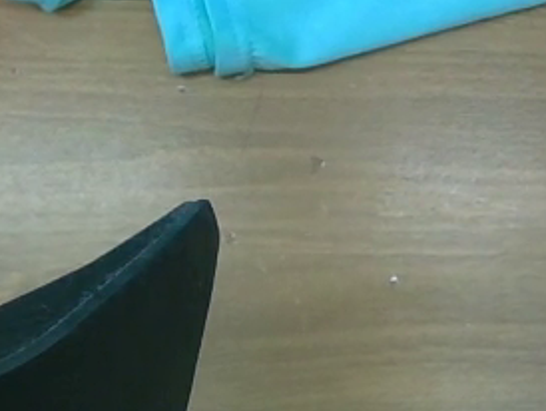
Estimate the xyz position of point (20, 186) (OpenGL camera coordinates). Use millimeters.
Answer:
(-105, 9, -357)

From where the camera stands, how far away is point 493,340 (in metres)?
0.327

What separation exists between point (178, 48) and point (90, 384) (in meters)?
0.248

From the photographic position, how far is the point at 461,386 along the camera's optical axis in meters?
0.327

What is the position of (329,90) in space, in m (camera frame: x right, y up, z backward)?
(0.025, 0.050, -0.342)

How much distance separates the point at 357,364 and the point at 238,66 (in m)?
0.134

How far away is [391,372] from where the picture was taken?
0.332 metres

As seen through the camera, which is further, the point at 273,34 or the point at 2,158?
the point at 2,158

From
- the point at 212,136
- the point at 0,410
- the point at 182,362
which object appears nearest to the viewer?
the point at 0,410

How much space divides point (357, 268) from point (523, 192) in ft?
0.257

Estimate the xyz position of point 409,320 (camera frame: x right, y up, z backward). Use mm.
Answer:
(58, -48, -332)

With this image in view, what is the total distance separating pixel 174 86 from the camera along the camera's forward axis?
1.151 ft

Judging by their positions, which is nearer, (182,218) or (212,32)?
(182,218)

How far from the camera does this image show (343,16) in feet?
1.080

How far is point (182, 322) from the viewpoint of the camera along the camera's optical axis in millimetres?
133

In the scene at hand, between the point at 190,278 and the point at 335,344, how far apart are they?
206 mm

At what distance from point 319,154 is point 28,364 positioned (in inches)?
10.32

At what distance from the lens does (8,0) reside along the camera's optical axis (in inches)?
14.29

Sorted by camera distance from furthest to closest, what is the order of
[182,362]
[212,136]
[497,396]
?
[212,136] → [497,396] → [182,362]

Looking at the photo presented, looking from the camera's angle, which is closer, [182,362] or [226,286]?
[182,362]

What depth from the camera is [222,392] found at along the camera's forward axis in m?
0.340

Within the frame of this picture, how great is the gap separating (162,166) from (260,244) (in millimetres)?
54

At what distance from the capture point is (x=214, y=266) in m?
0.156
